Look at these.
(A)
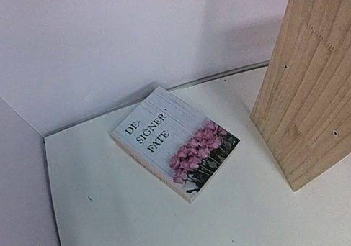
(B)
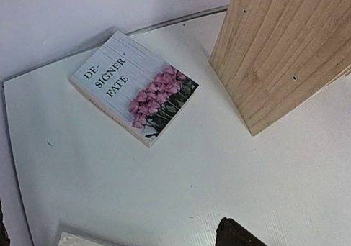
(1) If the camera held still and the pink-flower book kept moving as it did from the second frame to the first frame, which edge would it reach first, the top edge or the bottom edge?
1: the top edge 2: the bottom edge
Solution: 2
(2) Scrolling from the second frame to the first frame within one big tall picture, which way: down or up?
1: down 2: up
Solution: 2
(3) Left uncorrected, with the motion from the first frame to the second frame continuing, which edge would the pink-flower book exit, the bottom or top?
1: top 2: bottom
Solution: 1
